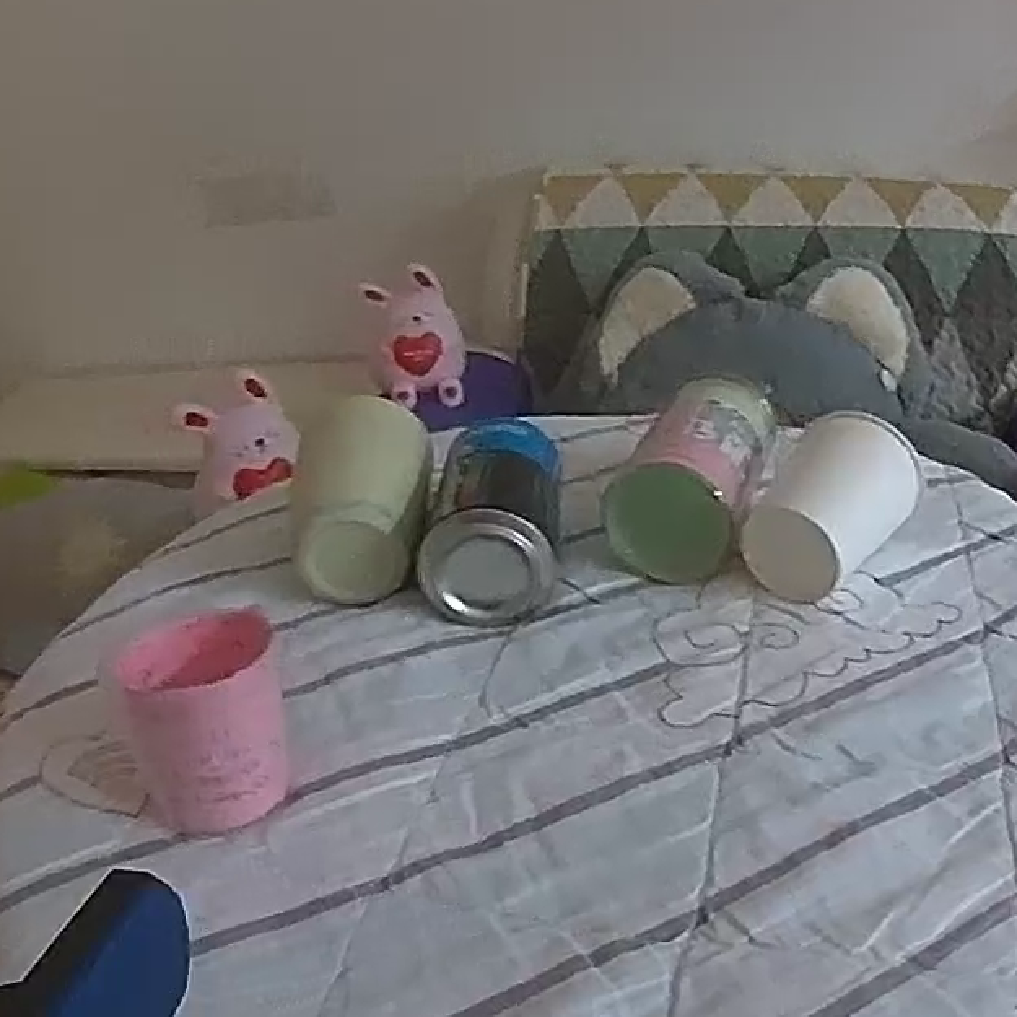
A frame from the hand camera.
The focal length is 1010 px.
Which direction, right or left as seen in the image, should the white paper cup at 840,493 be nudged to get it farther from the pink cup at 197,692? Right.
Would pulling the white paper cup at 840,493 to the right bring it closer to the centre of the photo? No.
